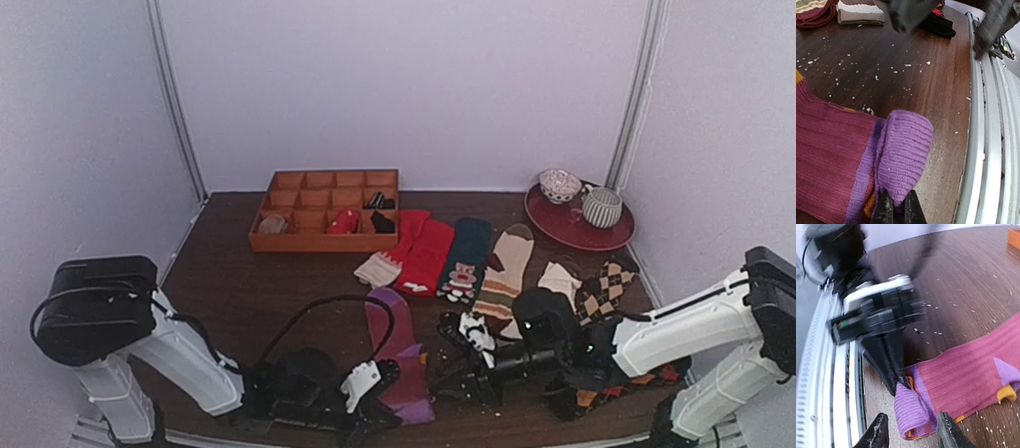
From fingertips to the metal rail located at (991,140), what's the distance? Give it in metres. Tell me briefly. 0.127 meters away.
